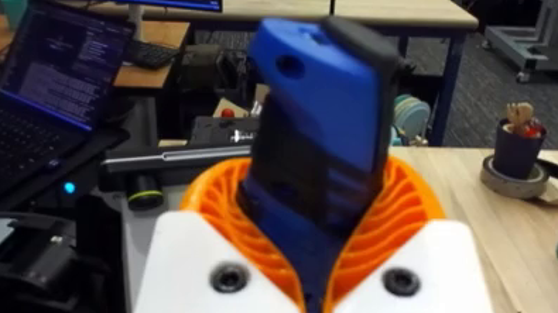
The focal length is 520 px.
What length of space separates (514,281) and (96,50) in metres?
0.776

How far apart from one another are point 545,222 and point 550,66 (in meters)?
3.194

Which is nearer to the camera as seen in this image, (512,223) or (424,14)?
(512,223)

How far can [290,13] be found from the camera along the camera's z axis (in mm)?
2124

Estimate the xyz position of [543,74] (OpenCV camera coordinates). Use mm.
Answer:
(1948, -610, 3721)

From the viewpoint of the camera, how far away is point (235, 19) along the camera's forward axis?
209.0cm

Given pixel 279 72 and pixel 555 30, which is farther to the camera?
pixel 555 30

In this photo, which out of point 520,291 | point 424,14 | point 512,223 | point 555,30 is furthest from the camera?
point 555,30

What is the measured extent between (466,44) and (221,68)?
2512mm

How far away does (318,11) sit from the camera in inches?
85.61

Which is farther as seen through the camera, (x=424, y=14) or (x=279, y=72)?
(x=424, y=14)

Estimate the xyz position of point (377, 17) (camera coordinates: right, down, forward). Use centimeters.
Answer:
(41.7, -58.6, 214.5)

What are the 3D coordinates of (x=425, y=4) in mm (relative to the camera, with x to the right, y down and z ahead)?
(700, -725, 2418)

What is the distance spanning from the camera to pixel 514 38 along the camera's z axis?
3.909 m

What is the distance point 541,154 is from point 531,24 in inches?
173.28

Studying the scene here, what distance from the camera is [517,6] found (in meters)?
4.629

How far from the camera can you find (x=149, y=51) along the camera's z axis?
1.579m

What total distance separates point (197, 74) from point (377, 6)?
97.9cm

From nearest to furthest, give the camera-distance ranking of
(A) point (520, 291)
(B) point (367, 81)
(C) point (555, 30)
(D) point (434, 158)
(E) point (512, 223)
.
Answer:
(B) point (367, 81), (A) point (520, 291), (E) point (512, 223), (D) point (434, 158), (C) point (555, 30)

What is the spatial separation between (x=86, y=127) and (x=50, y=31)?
0.234 meters

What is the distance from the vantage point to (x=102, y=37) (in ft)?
3.086

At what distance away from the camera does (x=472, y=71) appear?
3.721 meters

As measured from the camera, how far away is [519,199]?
80.7 cm
